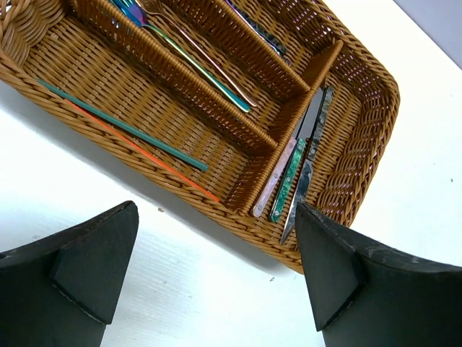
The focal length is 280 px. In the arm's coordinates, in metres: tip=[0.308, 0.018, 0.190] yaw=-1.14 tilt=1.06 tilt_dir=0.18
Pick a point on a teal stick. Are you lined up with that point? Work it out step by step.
Teal stick: at (177, 153)
Spot straight below the gripper: (155, 209)
Gap right in the image ≈ 0.019 m
Gap up in the image ≈ 0.060 m
Image right, in the arm's axes = (cos(yaw), sin(yaw)) = (cos(-1.14), sin(-1.14)) = (0.418, -0.909)
Image up, in the arm's axes = (-sin(yaw), cos(yaw)) = (0.909, 0.418)
Move = gap right × image right + gap up × image up = 0.019 × (0.418, -0.909) + 0.060 × (0.909, 0.418) = (0.062, 0.008) m
Goal = tip + move = (0.308, 0.018) + (0.062, 0.008) = (0.370, 0.026) m
Length of the move = √(0.062² + 0.008²) = 0.063 m
Lined up (within 0.02 m)? 0.063 ≥ 0.02, so no
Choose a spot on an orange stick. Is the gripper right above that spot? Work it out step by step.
Orange stick: at (116, 134)
Spot straight below the gripper: (155, 209)
Gap right in the image ≈ -0.046 m
Gap up in the image ≈ 0.064 m
Image right, in the arm's axes = (cos(yaw), sin(yaw)) = (cos(-1.14), sin(-1.14)) = (0.418, -0.909)
Image up, in the arm's axes = (-sin(yaw), cos(yaw)) = (0.909, 0.418)
Move = gap right × image right + gap up × image up = -0.046 × (0.418, -0.909) + 0.064 × (0.909, 0.418) = (0.039, 0.069) m
Goal = tip + move = (0.308, 0.018) + (0.039, 0.069) = (0.347, 0.087) m
Length of the move = √(0.039² + 0.069²) = 0.079 m
Lined up (within 0.02 m)? 0.079 ≥ 0.02, so no
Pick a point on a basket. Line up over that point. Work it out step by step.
Basket: at (79, 45)
Spot straight below the gripper: (155, 209)
Gap right in the image ≈ -0.085 m
Gap up in the image ≈ 0.163 m
Image right, in the arm's axes = (cos(yaw), sin(yaw)) = (cos(-1.14), sin(-1.14)) = (0.418, -0.909)
Image up, in the arm's axes = (-sin(yaw), cos(yaw)) = (0.909, 0.418)
Move = gap right × image right + gap up × image up = -0.085 × (0.418, -0.909) + 0.163 × (0.909, 0.418) = (0.113, 0.145) m
Goal = tip + move = (0.308, 0.018) + (0.113, 0.145) = (0.421, 0.163) m
Length of the move = √(0.113² + 0.145²) = 0.184 m
Lined up to begin with (within 0.02 m)? 0.184 ≥ 0.02, so no
